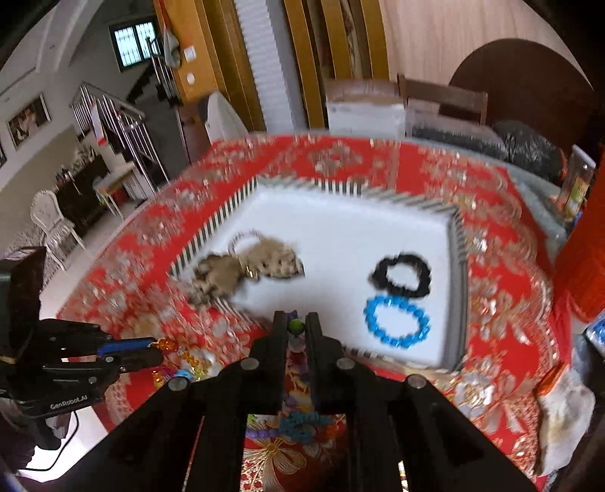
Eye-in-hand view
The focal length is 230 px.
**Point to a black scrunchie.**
column 401, row 274

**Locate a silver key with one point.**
This photo doesn't show any silver key.

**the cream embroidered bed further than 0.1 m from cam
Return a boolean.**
I can't answer that: there isn't a cream embroidered bed in the photo.

